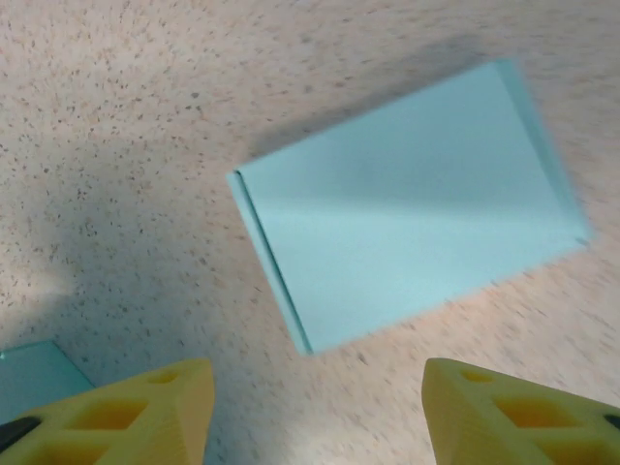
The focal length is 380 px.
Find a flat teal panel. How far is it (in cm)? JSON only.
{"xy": [407, 208], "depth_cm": 18.6}
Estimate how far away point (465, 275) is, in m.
0.18
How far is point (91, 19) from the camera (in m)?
0.25
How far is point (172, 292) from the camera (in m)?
0.23
